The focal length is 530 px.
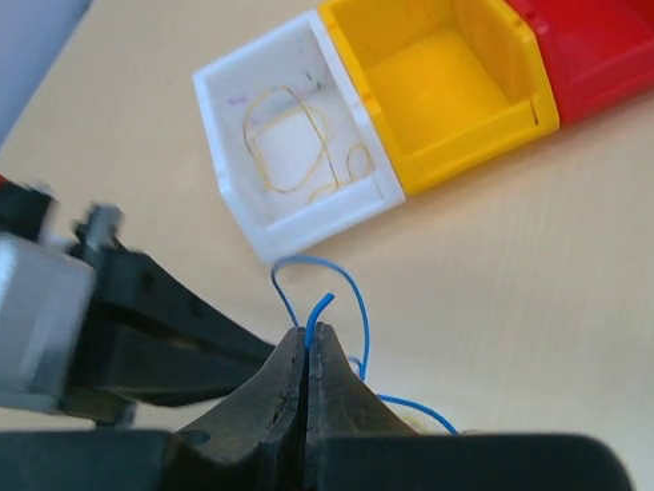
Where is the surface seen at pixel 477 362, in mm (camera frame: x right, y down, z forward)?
(101, 78, 348)

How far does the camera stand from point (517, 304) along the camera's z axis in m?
0.356

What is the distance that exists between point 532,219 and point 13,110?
2.249ft

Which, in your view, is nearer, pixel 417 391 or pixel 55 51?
pixel 417 391

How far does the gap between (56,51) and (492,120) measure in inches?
26.09

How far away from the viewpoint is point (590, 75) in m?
0.364

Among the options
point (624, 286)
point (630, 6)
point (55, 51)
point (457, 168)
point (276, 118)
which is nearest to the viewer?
point (624, 286)

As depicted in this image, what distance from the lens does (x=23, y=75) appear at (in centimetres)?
72.4

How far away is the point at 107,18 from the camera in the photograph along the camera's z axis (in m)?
0.708

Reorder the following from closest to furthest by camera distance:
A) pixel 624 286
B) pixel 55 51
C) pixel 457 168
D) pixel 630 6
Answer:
1. pixel 624 286
2. pixel 457 168
3. pixel 630 6
4. pixel 55 51

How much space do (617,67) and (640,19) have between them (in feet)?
0.309

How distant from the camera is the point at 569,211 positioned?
37.4 centimetres

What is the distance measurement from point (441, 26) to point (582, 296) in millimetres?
279

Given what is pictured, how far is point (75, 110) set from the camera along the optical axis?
63.8 centimetres

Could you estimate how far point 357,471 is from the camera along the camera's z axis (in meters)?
0.032

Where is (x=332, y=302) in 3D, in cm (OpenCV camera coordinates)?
(0.4, 4.4, 40.5)

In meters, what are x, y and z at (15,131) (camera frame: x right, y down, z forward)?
(-0.390, -0.142, 0.661)

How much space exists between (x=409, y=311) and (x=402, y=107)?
0.186 m

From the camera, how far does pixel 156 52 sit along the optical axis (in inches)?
24.96

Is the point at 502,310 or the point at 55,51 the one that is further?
the point at 55,51

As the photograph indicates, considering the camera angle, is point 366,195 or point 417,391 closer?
point 417,391

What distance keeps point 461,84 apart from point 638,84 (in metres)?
0.136

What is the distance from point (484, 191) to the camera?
15.94 inches
